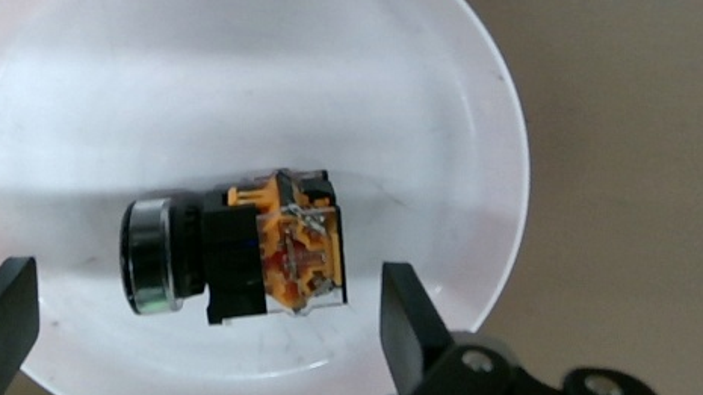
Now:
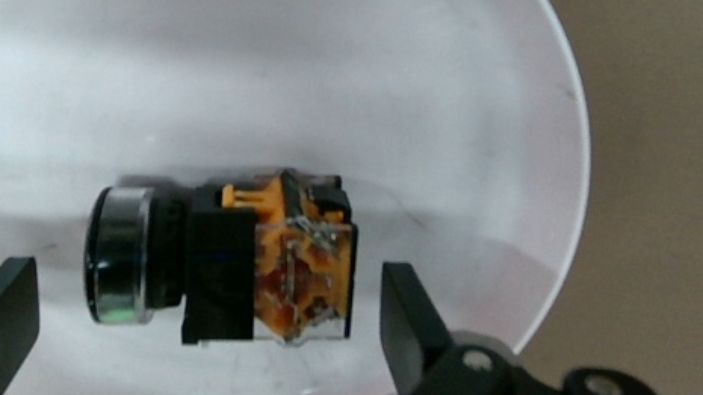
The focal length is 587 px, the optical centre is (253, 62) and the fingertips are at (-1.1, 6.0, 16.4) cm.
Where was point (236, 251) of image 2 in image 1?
[244, 241]
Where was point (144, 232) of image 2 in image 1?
[166, 234]
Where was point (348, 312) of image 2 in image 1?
[343, 281]
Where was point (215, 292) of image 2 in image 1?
[231, 278]
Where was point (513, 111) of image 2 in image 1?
[459, 97]
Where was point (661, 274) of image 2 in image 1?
[611, 221]
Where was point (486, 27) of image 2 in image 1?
[427, 31]
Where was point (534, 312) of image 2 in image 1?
[502, 268]
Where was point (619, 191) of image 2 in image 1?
[563, 154]
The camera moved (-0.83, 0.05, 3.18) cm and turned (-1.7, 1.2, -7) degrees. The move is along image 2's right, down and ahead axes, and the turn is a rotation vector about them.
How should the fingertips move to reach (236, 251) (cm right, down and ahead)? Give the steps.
In image 1: (244, 241)
Lens distortion: small
Corrected for the turn = (244, 241) rotated by (1.7, -1.2, 7) degrees = (211, 219)
Shift in y = 219 - 251 = -32 px
Pixels from centre = 219 - 62 = 157 px
Depth = (focal length * move down - pixels from centre * move ahead) / shift = (587 * 0.05 - 157 * 3.18) / (-32) = (29.35 - 499.26) / (-32) = -469.91 / (-32) = 14.7 cm
Right of the camera = (x - centre x) * depth / focal length = (236 - 253) * 14.7 / 587 = -0.4 cm
Down from the camera = (y - centre y) * depth / focal length = (251 - 62) * 14.7 / 587 = 4.7 cm
From the fingertips = (right, down, depth) - fingertips = (-0.4, 4.7, 14.7) - (-1.1, 6.0, 16.4) = (0.7, -1.3, -1.7) cm
Between the fingers? maybe
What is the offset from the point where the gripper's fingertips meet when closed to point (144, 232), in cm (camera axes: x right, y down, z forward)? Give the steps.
In image 1: (166, 234)
Lens distortion: small
Corrected for the turn = (166, 234) rotated by (1.7, -1.2, 7) degrees = (135, 203)
Shift in y = 203 - 232 = -29 px
Pixels from centre = 203 - 62 = 141 px
Depth = (focal length * move down - pixels from centre * move ahead) / shift = (587 * 0.05 - 141 * 3.18) / (-29) = (29.35 - 448.38) / (-29) = -419.03 / (-29) = 14.4 cm
Right of the camera = (x - centre x) * depth / focal length = (144 - 253) * 14.4 / 587 = -2.7 cm
Down from the camera = (y - centre y) * depth / focal length = (232 - 62) * 14.4 / 587 = 4.2 cm
From the fingertips = (right, down, depth) - fingertips = (-2.7, 4.2, 14.4) - (-1.1, 6.0, 16.4) = (-1.6, -1.8, -2.0) cm
Between the fingers? no
